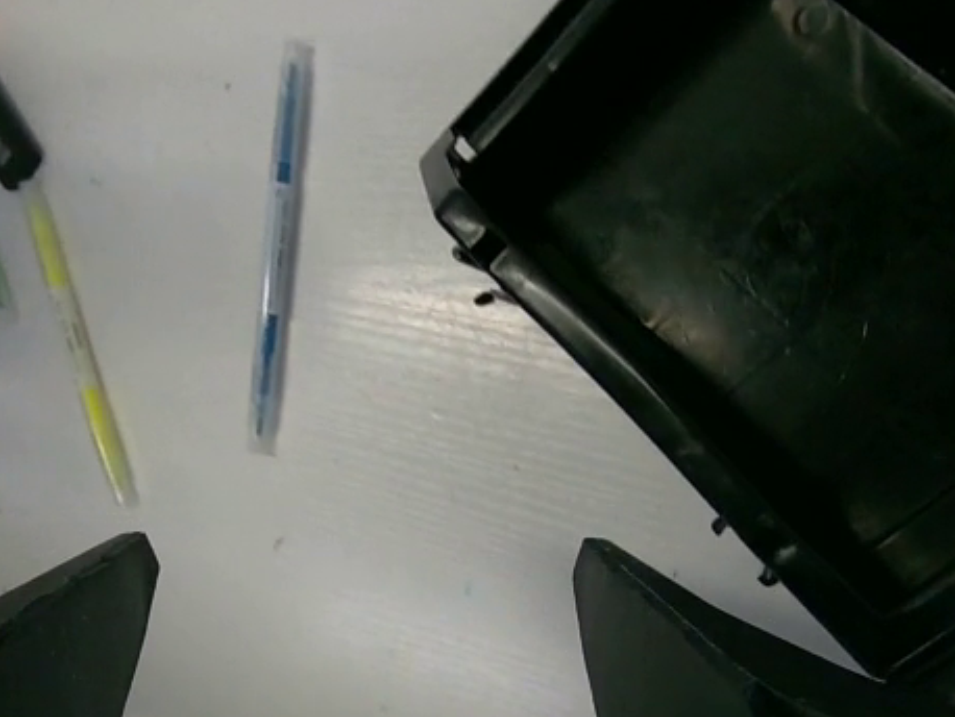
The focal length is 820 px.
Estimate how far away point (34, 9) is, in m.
0.367
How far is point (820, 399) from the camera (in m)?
0.229
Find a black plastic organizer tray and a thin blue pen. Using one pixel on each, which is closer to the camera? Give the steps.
Black plastic organizer tray: pixel (749, 269), depth ≈ 23.6 cm
Thin blue pen: pixel (274, 249), depth ≈ 30.8 cm
Depths: 23.6 < 30.8
Closer to the camera: black plastic organizer tray
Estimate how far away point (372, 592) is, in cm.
29.8
